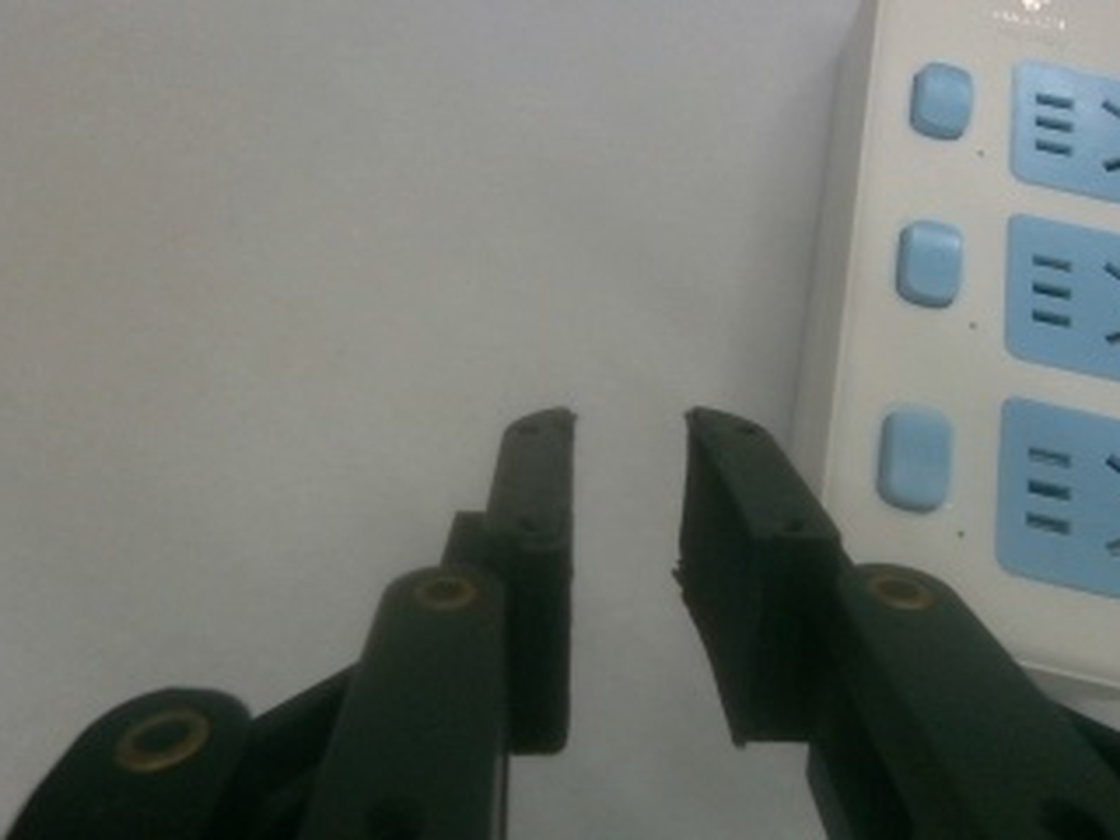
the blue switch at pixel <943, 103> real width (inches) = 0.5
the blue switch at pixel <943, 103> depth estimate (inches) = 6.5
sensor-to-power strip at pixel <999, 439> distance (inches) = 5.5
